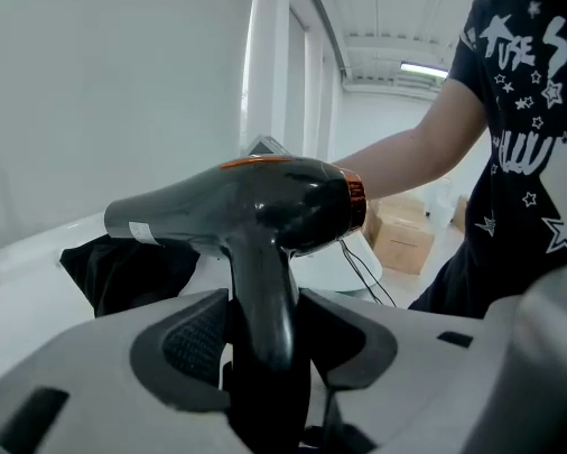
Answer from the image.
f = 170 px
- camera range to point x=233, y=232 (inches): 4.0
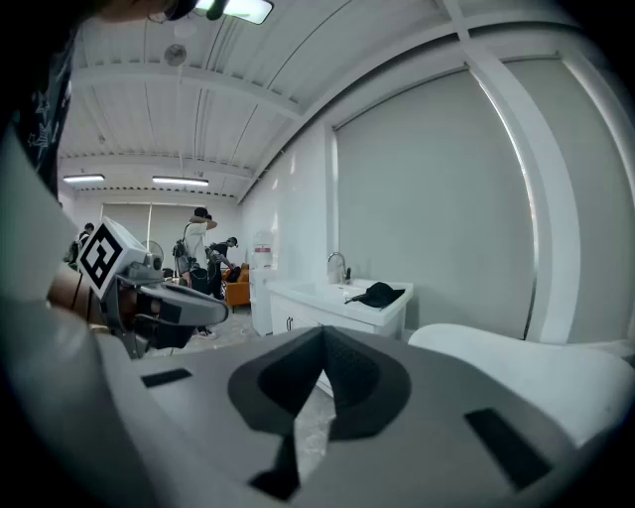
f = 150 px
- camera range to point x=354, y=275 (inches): 53.8
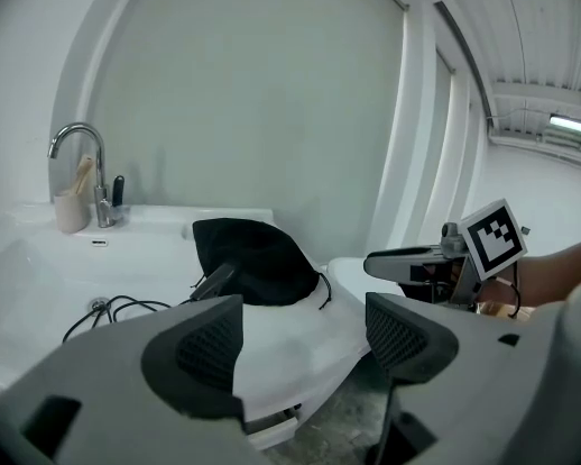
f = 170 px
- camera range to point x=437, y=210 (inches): 58.7
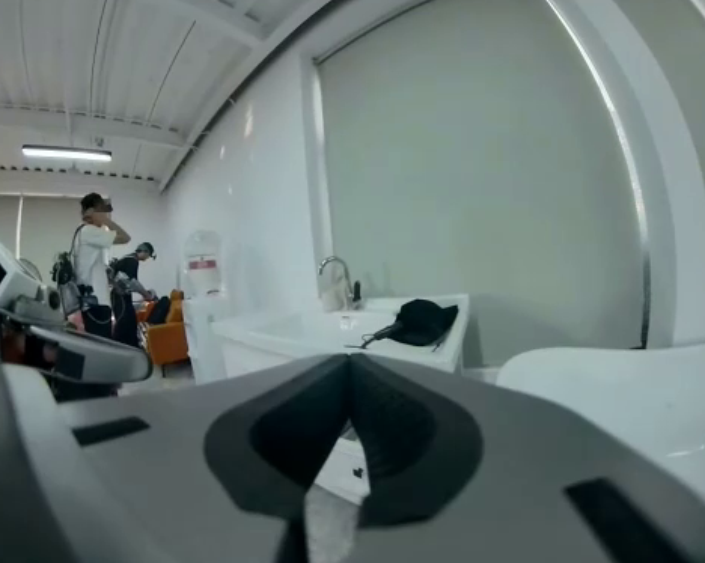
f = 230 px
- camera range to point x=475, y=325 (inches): 38.7
